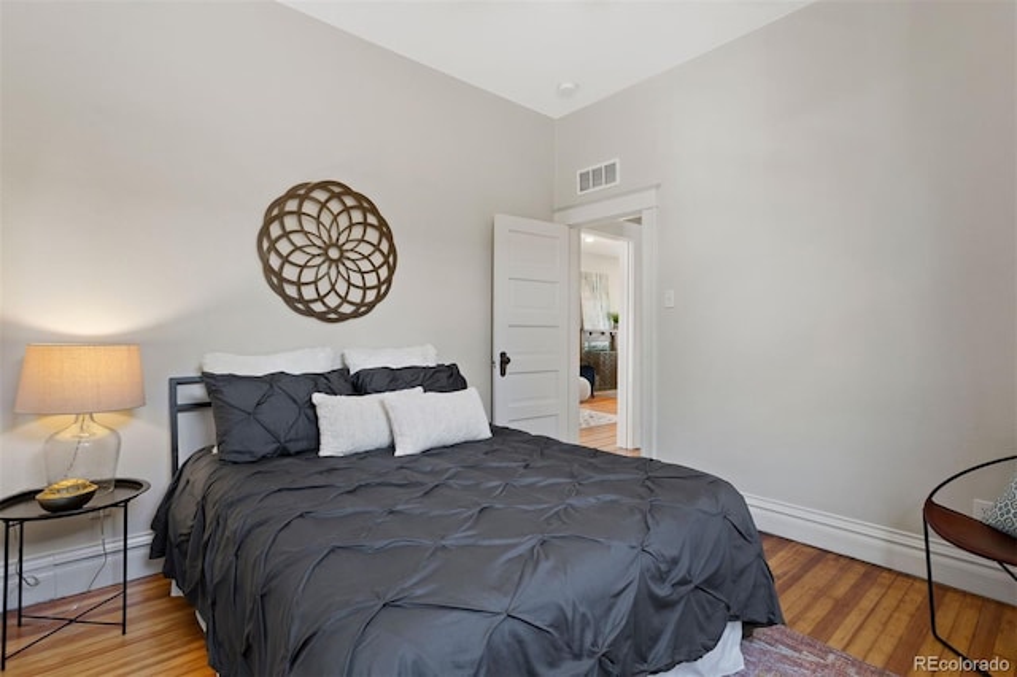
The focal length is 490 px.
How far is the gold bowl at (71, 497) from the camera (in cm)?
185.4
